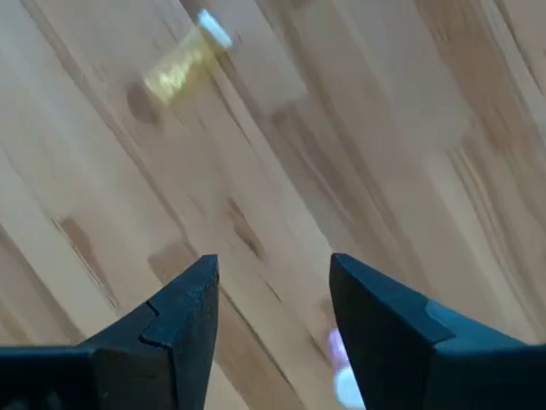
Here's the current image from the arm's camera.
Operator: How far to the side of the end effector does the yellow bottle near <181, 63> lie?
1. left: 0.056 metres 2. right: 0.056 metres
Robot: 1. left: 0.056 metres
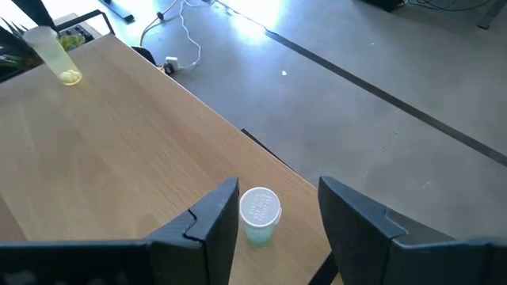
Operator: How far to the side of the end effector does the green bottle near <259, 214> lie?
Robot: left: 0.010 metres
